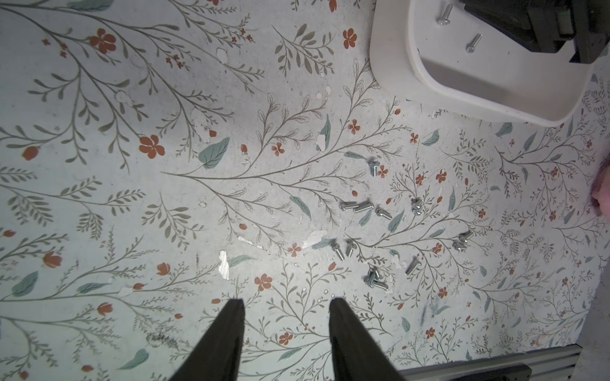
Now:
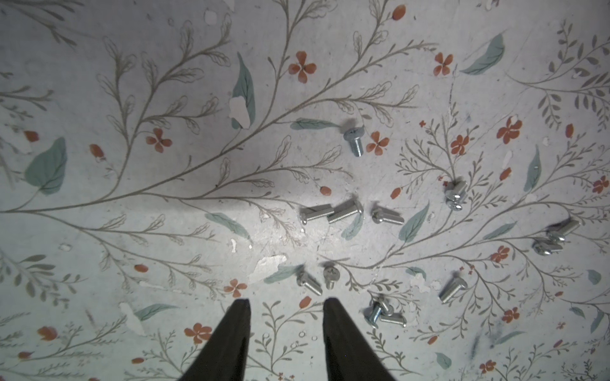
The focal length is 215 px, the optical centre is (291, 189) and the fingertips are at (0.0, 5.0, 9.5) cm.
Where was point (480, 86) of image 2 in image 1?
[429, 152]
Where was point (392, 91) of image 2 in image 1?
[392, 146]
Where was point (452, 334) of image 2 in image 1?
[411, 303]
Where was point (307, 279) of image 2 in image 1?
[337, 249]
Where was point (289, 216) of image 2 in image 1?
[334, 205]
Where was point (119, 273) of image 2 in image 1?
[228, 228]
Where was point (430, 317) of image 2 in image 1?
[400, 288]
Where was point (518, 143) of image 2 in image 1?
[444, 183]
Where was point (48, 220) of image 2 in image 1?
[200, 185]
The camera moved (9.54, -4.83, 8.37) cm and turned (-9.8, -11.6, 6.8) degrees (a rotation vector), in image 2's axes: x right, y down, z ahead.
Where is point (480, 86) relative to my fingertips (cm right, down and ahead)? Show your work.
Same point in image 1: (429, 152)
Lens distortion: small
Corrected for the turn = (429, 152) rotated by (9.8, 11.6, -6.8) degrees = (503, 78)
Shift in x = 503 - 480 = 23 px
Pixels from centre = 503 - 291 = 212 px
Depth = (focal length * move right - pixels from centre * move ahead) / shift = (215 * 9.54 - 212 * 8.37) / 23 = (2051.1 - 1774.44) / 23 = 276.66 / 23 = 12.0 cm
Right of the camera ≈ 10.6 cm
Down from the camera ≈ -5.4 cm
From the fingertips = (right, down, depth) - fingertips = (10.6, -5.4, 12.0) - (0.0, 5.0, 9.5) = (10.6, -10.4, 2.5) cm
Between the fingers? no
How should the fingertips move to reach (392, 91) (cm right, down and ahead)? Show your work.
Same point in image 1: (392, 146)
Lens distortion: small
Corrected for the turn = (392, 146) rotated by (9.8, 11.6, -6.8) degrees = (450, 80)
Shift in x = 450 - 392 = 58 px
Pixels from centre = 450 - 291 = 159 px
Depth = (focal length * move right - pixels from centre * move ahead) / shift = (215 * 9.54 - 159 * 8.37) / 58 = (2051.1 - 1330.83) / 58 = 720.27 / 58 = 12.4 cm
Right of the camera ≈ 5.9 cm
Down from the camera ≈ -5.3 cm
From the fingertips = (right, down, depth) - fingertips = (5.9, -5.3, 12.4) - (0.0, 5.0, 9.5) = (5.9, -10.3, 2.9) cm
Between the fingers? no
